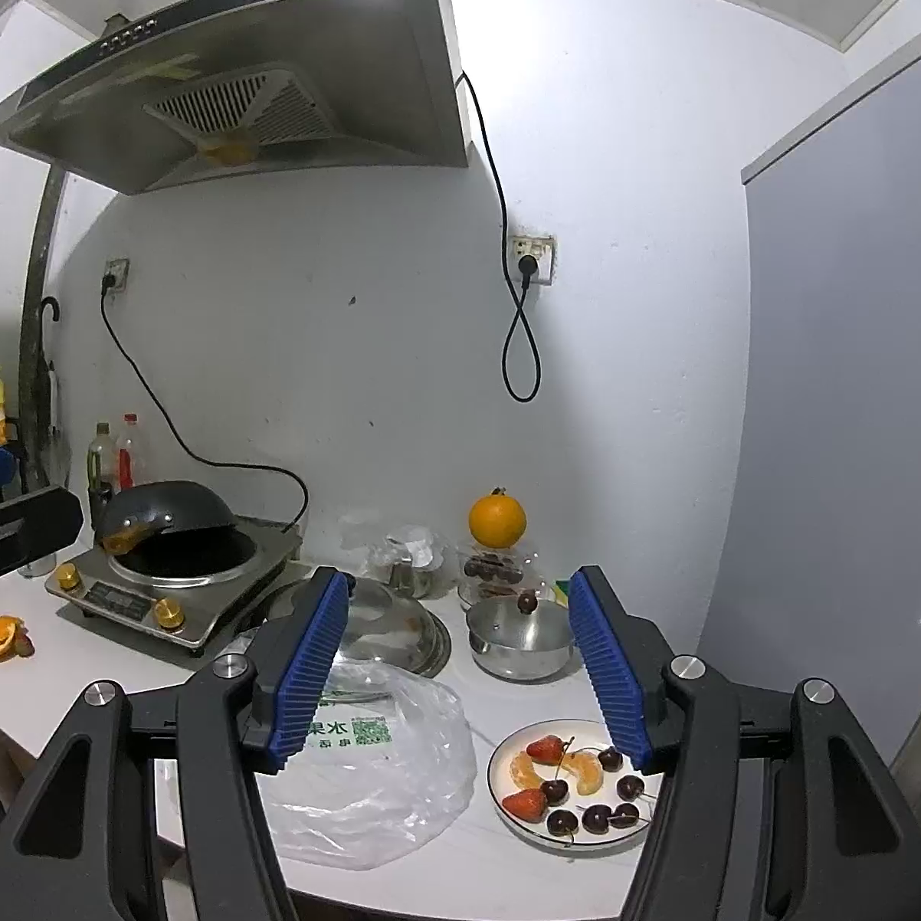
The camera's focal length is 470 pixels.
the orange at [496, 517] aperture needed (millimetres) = 91
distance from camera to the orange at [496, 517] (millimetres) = 740
